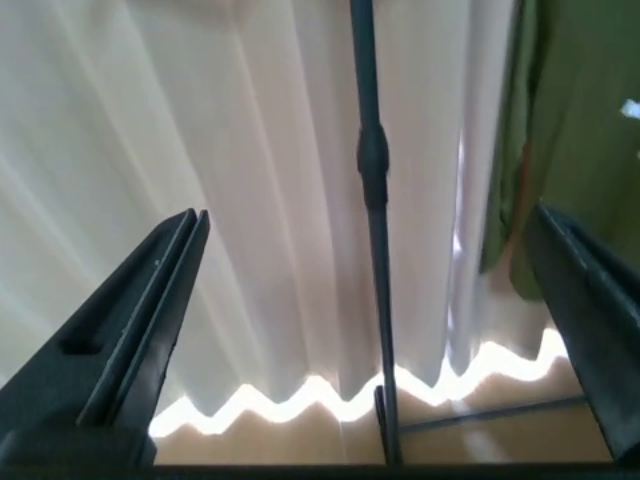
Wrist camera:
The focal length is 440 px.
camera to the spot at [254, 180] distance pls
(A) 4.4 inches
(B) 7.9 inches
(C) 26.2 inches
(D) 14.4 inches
C
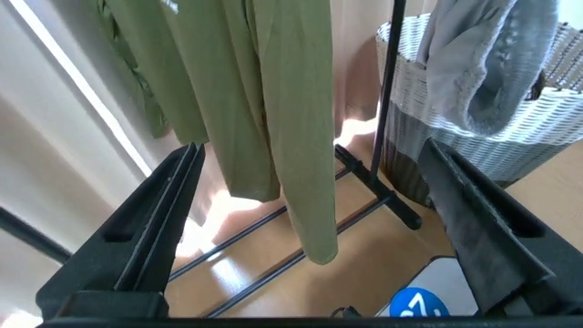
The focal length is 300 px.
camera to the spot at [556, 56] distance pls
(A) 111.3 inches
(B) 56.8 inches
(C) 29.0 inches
C
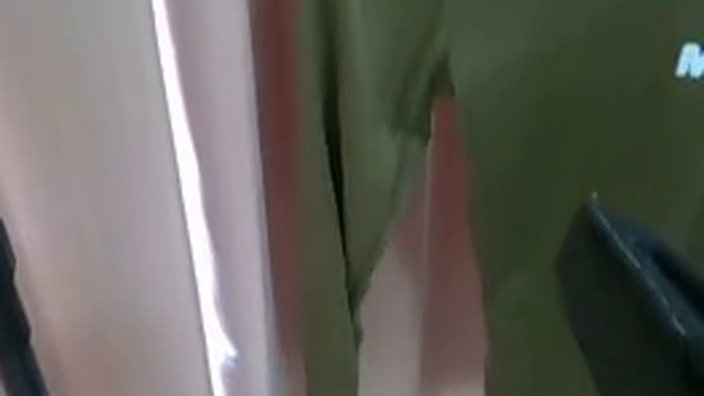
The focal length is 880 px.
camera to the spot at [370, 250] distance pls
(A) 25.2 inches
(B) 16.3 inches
A
